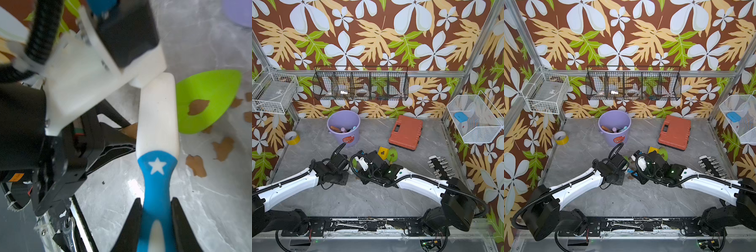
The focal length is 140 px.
How much distance separates the camera from the brush located at column 157, row 116?
[A] 4.6 inches
[B] 1.1 inches
[C] 0.5 inches
[D] 2.2 inches
A
Is it the case that the surface at column 110, row 111 lies farther from the camera than the surface at column 151, row 110?
[A] No
[B] Yes
B
Estimate depth: the surface at column 134, row 211.
[A] 2.2 inches
[B] 3.1 inches
[C] 1.5 inches
[D] 1.1 inches
B
How far is the surface at column 49, row 59 from me, looking through this camera?
[A] 3.3 inches
[B] 1.8 inches
A
Where along the depth axis is the surface at column 199, row 170, counting from the camera?
[A] 3.6 inches
[B] 7.7 inches
[C] 1.7 inches
[D] 16.5 inches
B
The surface at column 74, row 211: less than 20 inches from camera?
[A] No
[B] Yes
B
Depth of the surface at column 25, row 207 from the viewer?
[A] 14.3 inches
[B] 8.0 inches
[C] 4.5 inches
A
